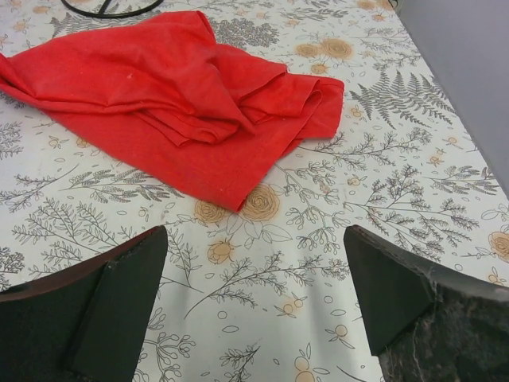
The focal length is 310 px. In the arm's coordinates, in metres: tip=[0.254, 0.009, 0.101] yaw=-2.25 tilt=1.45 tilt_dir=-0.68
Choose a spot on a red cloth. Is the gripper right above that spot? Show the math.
Red cloth: at (199, 113)
Going straight down, the gripper lands at: (247, 292)
Error right in the picture ≈ -0.050 m
Error up in the picture ≈ 0.154 m
Picture right, in the arm's axes = (cos(yaw), sin(yaw)) = (cos(-2.25), sin(-2.25)) = (-0.628, -0.778)
Picture up, in the arm's axes = (-sin(yaw), cos(yaw)) = (0.778, -0.628)
Move = error right × picture right + error up × picture up = -0.050 × (-0.628, -0.778) + 0.154 × (0.778, -0.628) = (0.151, -0.058) m
Target = tip + move = (0.254, 0.009) + (0.151, -0.058) = (0.405, -0.049) m
Distance to move = √(0.151² + (-0.058)²) = 0.162 m
Lined up (within 0.02 m)? 0.162 ≥ 0.02, so no
